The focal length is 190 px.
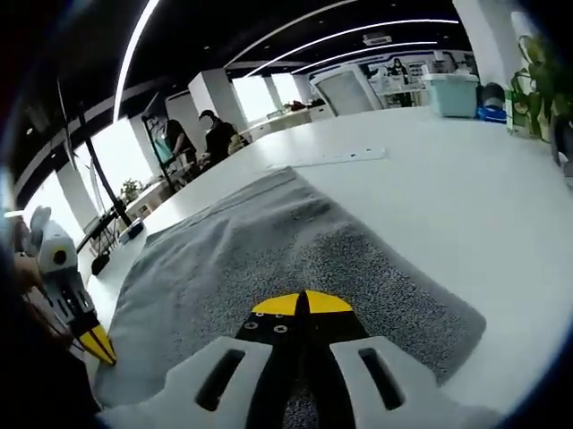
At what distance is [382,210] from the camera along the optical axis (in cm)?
17.1

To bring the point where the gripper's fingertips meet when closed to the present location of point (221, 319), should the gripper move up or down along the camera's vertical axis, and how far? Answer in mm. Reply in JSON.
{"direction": "down", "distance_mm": 30}

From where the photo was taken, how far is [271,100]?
526.7 centimetres

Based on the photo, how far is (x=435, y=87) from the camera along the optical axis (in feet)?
1.118

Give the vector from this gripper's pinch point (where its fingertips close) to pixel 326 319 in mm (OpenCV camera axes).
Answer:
(2, -3, -50)

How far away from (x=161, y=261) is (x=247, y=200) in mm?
169

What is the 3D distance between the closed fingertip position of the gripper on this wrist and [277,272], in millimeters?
32

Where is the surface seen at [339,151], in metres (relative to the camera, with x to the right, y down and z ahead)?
(0.085, -0.115, 0.362)

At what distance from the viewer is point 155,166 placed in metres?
3.312

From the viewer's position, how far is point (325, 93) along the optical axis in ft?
3.444

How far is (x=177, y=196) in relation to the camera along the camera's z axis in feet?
1.985

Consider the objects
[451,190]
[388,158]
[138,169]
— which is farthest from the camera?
[138,169]

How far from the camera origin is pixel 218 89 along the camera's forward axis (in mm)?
3340

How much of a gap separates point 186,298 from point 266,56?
225.49 inches

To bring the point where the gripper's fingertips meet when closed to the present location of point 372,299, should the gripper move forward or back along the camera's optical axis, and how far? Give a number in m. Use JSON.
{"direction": "back", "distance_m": 0.026}

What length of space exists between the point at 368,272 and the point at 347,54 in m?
7.255

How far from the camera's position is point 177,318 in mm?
126

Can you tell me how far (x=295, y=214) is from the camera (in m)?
0.205

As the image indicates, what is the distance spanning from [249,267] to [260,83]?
633.6cm

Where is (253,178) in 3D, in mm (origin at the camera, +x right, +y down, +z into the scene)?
(-94, -66, 402)

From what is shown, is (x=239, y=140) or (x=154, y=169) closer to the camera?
(x=239, y=140)

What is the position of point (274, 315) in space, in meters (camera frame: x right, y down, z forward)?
(-0.011, 0.052, 0.082)

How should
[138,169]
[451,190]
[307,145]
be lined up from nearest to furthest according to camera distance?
[451,190]
[307,145]
[138,169]

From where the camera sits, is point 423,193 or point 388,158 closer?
point 423,193

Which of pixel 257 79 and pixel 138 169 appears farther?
pixel 257 79

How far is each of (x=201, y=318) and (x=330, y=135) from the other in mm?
522

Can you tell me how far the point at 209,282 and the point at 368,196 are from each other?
0.619 feet
